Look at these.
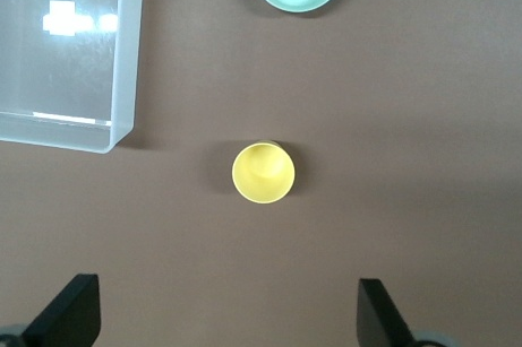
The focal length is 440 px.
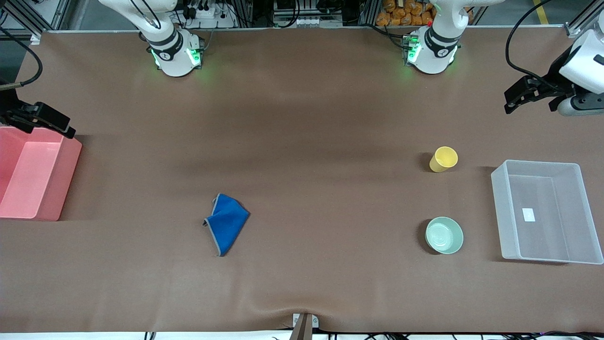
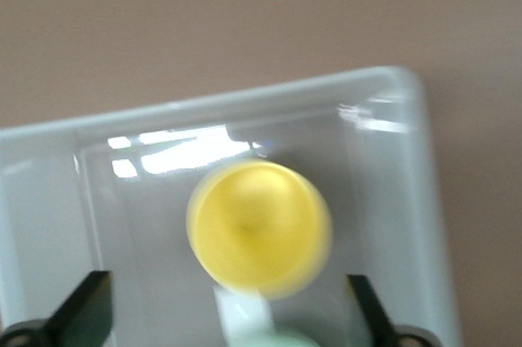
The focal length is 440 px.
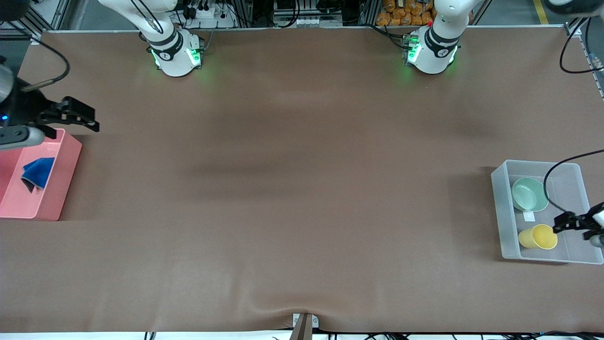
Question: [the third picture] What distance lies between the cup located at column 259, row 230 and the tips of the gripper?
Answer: Looks like 126 mm.

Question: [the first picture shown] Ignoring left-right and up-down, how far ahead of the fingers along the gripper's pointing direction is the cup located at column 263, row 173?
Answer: 447 mm from the fingertips.

